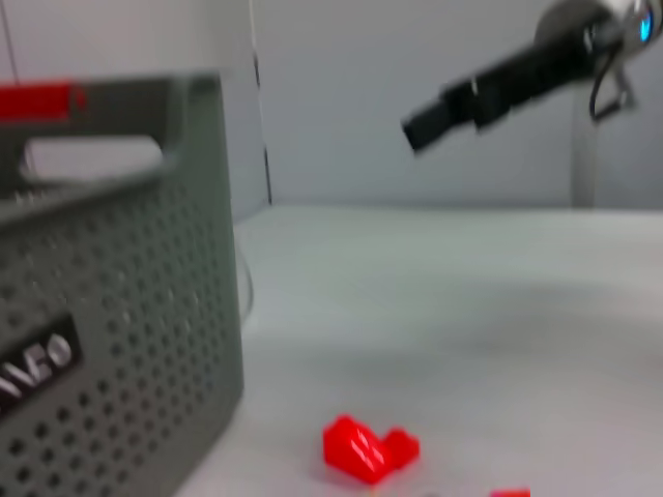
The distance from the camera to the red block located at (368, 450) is 30.1 cm.
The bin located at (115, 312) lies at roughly 24.4 cm from the camera.
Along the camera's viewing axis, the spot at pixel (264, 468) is 31.5 cm out.
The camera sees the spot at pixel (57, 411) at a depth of 21.8 cm.
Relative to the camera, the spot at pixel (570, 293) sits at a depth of 50.2 cm.
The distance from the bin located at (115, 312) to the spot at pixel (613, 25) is 31.6 cm.
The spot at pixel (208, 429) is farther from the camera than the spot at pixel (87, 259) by 9.0 cm.
